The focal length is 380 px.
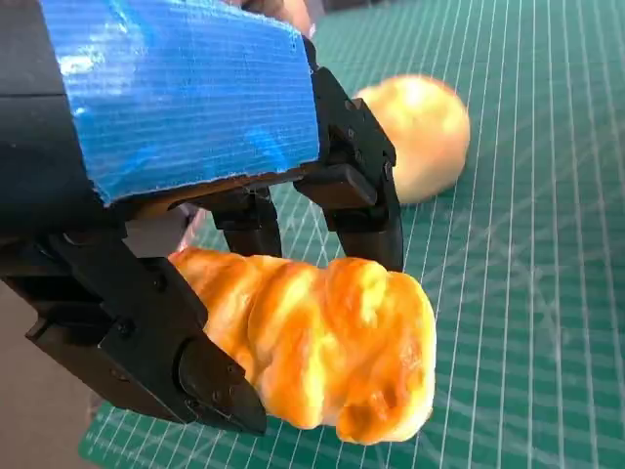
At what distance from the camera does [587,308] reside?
0.512ft

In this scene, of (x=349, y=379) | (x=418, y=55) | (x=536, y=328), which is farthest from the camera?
(x=418, y=55)

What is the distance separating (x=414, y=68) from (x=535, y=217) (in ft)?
0.547

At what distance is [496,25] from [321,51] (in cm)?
15.1

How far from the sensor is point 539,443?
0.442 ft

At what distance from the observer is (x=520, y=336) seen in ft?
0.518

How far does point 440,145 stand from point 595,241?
0.270 feet

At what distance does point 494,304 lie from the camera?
0.555 ft

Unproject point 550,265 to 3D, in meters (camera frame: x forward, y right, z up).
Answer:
(0.171, 0.108, -0.013)

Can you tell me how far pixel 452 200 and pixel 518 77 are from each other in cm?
11.4

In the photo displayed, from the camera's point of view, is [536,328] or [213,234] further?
[213,234]

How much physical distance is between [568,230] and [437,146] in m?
0.073

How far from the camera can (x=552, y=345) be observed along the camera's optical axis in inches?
5.98

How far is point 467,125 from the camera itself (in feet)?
0.664

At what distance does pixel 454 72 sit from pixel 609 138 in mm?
116

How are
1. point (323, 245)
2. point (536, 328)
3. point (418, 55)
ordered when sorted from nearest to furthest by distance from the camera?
point (536, 328) → point (323, 245) → point (418, 55)

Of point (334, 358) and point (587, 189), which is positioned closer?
point (334, 358)

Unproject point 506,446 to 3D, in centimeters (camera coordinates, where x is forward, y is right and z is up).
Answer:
(13.7, 7.1, -7.6)

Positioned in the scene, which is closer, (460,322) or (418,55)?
(460,322)

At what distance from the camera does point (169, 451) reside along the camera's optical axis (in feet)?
0.576

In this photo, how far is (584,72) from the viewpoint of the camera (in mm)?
237

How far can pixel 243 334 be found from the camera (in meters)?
0.114

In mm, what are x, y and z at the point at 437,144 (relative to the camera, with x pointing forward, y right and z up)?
(193, 63, 47)
